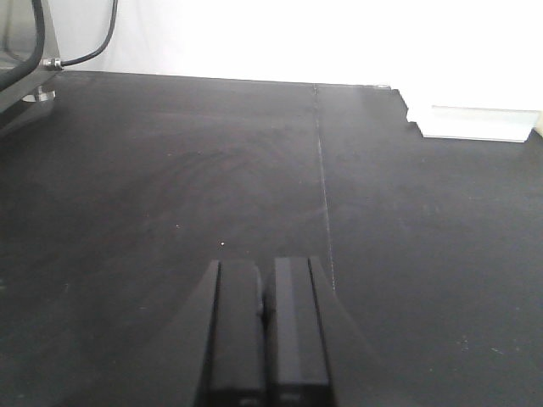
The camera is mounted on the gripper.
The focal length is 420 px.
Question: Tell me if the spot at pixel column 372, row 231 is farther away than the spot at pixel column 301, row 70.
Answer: No.

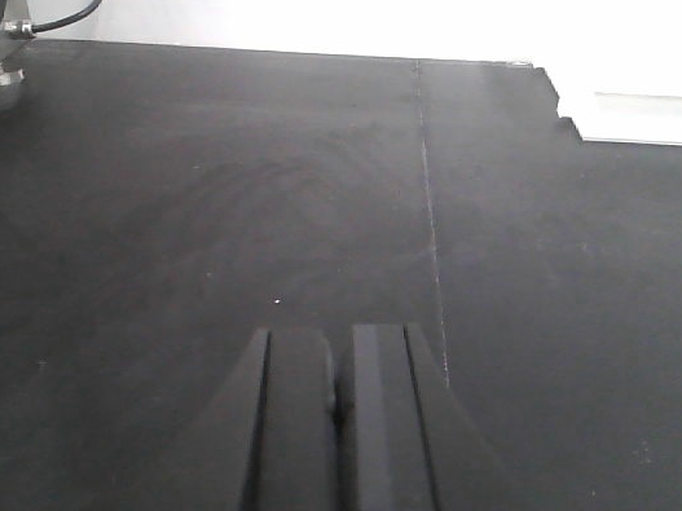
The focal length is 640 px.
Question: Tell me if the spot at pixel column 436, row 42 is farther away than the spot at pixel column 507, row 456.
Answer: Yes.

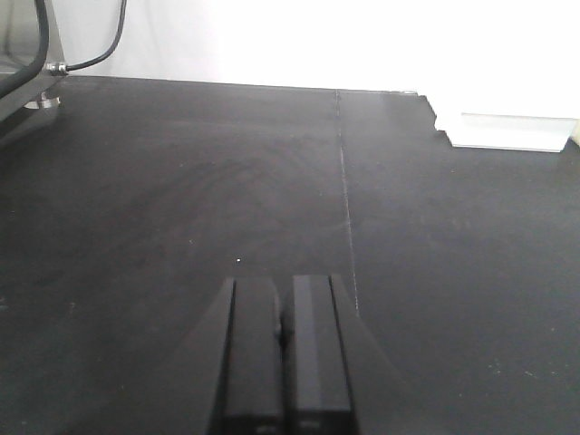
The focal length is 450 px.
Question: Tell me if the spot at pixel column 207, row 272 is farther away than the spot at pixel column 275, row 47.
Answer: No.

